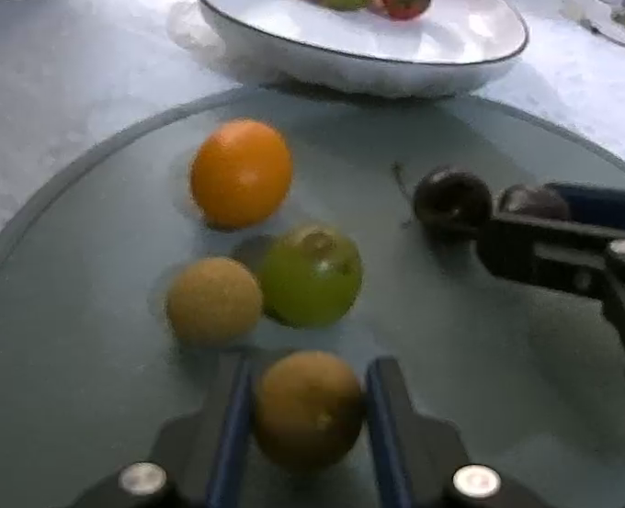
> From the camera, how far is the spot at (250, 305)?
About 14.5 centimetres.
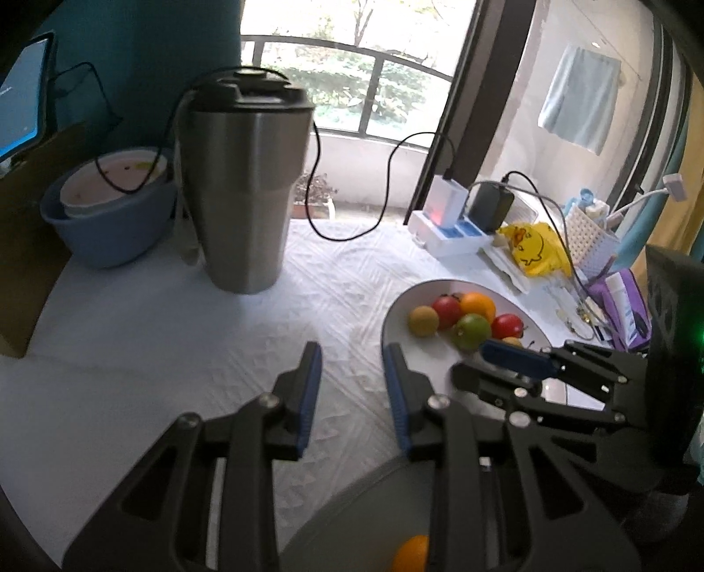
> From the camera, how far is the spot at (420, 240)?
About 33.4 centimetres.
